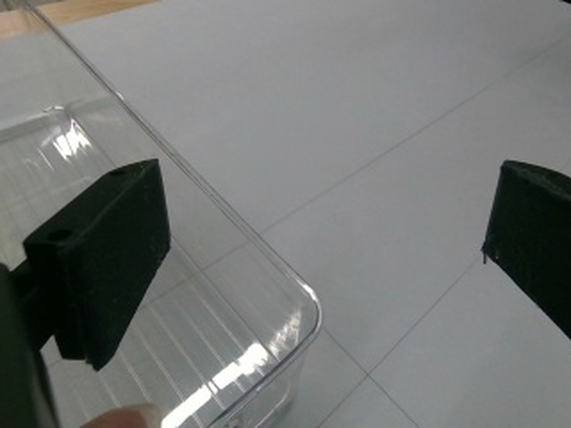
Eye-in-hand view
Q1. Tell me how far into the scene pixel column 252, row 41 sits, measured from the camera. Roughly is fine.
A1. approx. 14 inches

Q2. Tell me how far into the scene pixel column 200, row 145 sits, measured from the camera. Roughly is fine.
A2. approx. 10 inches

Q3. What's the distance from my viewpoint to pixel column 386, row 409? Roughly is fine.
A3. approx. 6 inches

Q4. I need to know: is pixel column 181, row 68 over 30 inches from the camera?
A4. no

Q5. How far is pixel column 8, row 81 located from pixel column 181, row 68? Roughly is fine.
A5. approx. 5 inches

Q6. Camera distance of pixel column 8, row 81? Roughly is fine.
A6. approx. 12 inches

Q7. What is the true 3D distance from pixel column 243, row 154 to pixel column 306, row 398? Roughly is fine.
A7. approx. 6 inches

